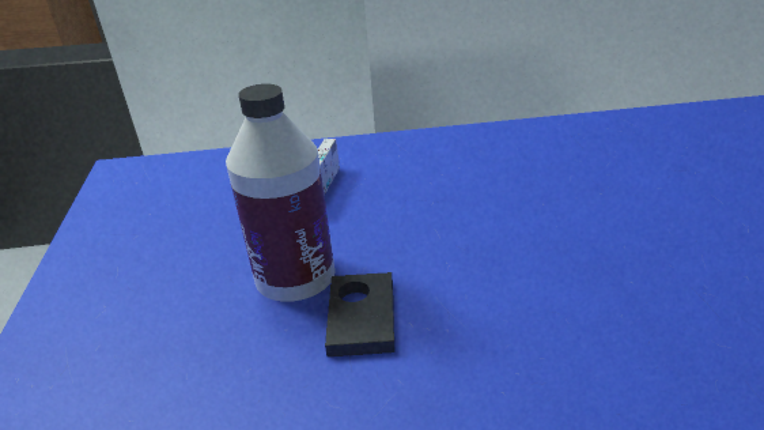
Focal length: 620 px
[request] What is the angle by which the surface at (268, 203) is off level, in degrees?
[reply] 90
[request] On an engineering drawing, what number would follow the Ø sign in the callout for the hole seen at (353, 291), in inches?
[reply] 1.0
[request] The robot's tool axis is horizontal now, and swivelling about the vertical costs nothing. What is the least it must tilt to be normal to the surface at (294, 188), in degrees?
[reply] 0
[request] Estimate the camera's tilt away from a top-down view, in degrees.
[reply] 56
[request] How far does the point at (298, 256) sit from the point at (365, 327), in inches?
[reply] 3.0
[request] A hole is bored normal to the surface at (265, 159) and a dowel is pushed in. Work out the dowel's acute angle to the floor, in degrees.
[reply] 32
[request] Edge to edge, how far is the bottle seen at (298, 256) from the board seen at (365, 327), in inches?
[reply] 0.2
